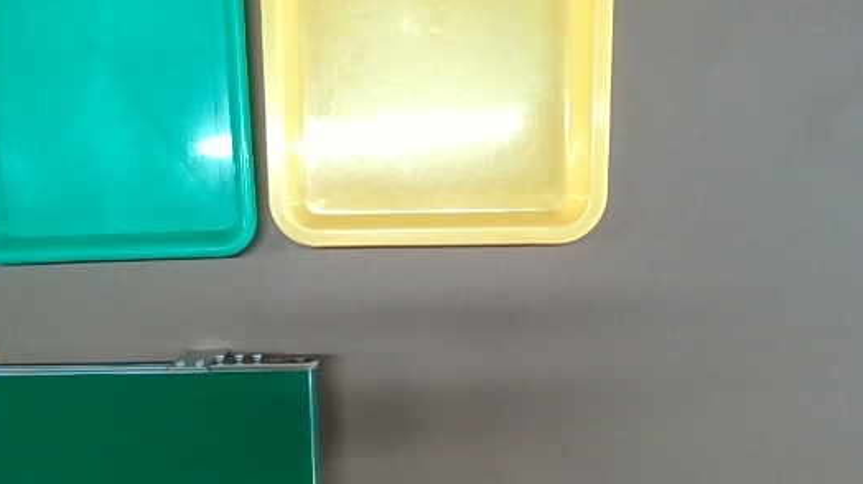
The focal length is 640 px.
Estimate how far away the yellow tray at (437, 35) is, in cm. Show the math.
Real size ≈ 26.6 cm
Edges: (264, 75), (610, 75)
Size in the image = 610 - 264 = 346 px
Depth = focal length · real size / size in the image = 640 · 26.6 / 346 = 49.2 cm
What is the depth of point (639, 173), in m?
0.52
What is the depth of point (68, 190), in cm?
53.6
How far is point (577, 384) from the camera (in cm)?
54.3
